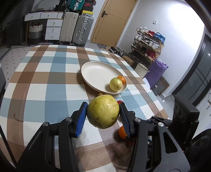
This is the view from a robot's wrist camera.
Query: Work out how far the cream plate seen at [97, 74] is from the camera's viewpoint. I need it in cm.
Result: Around 41.6 centimeters
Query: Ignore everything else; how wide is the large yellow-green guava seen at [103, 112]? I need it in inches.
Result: Around 1.8 inches
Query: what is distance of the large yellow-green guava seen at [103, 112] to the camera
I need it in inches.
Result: Around 3.9 inches
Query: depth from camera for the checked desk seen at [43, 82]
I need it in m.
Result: Around 0.259 meters
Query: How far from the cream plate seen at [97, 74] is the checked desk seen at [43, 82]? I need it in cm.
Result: Around 26.4 centimeters
